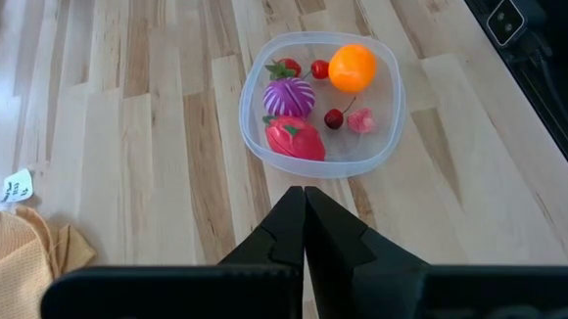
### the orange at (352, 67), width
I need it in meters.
0.053 meters

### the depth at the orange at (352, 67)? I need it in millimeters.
355 millimeters

